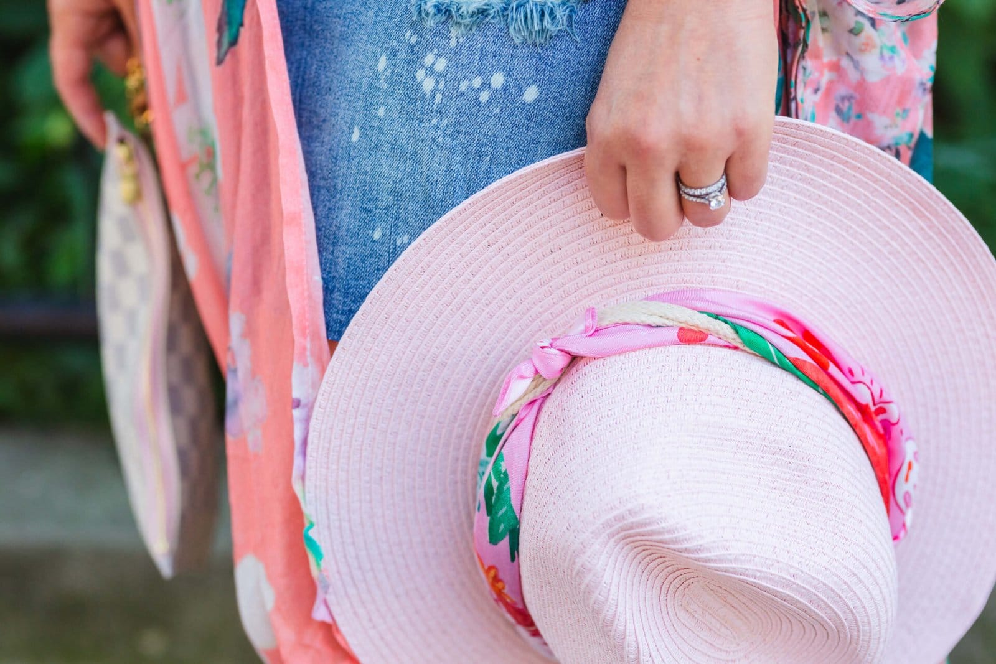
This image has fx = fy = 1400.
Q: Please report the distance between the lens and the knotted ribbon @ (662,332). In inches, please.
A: approximately 22.1 in
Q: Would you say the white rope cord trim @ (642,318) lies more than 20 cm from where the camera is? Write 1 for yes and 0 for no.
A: 1
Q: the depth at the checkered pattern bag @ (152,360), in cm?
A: approximately 78.1 cm
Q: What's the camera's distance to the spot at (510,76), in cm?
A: approximately 58.3 cm
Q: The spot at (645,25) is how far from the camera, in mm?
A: approximately 549 mm
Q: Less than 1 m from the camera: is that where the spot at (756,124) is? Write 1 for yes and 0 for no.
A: 1
